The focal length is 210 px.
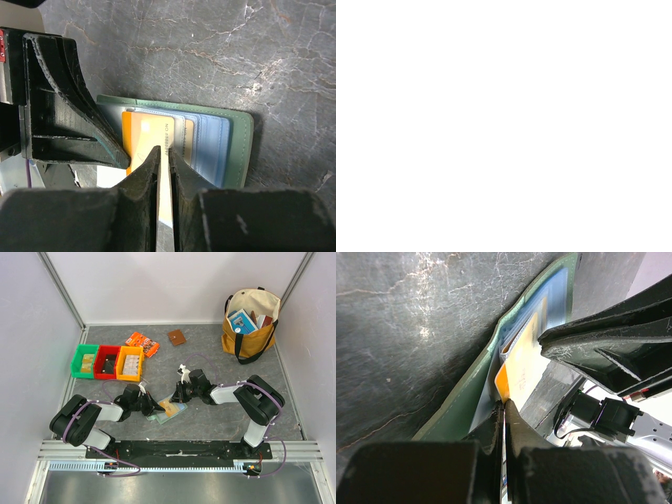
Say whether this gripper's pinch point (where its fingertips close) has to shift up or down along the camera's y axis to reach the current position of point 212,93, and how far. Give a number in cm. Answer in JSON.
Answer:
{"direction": "up", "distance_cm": 4.0}

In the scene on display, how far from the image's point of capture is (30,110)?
0.503ft

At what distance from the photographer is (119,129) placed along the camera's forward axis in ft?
0.623

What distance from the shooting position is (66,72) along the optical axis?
16.9 cm

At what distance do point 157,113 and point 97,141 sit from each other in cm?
5.9

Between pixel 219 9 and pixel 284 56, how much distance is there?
0.051 metres

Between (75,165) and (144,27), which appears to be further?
(75,165)

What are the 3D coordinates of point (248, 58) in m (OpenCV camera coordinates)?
(0.047, -0.040, 0.120)

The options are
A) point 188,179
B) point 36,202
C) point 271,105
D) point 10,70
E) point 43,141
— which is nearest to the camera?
point 36,202

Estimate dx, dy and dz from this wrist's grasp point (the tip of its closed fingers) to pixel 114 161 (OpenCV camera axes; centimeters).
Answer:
(-4.4, 1.3, 3.1)

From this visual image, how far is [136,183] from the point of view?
0.083 meters

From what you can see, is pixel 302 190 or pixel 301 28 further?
pixel 301 28

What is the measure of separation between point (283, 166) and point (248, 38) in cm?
7.6

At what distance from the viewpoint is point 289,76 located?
0.107m

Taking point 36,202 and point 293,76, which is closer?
point 36,202

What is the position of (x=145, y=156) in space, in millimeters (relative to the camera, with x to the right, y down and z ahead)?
(-17, 25, 172)

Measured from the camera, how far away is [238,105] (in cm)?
12.7

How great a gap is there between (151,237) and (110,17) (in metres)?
0.204

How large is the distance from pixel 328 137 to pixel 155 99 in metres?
0.119

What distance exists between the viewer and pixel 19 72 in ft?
0.463

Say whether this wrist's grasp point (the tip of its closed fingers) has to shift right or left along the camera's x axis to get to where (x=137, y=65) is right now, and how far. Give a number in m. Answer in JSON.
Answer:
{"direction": "left", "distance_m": 0.025}

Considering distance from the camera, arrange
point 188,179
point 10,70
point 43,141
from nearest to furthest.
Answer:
point 188,179 → point 10,70 → point 43,141

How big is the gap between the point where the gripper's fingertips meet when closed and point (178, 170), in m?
0.052

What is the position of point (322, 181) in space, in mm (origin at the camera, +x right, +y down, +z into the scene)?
(78, 27, 102)

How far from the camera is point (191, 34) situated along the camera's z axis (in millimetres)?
144

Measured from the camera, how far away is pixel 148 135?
6.52 inches

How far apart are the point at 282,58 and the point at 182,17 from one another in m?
0.076
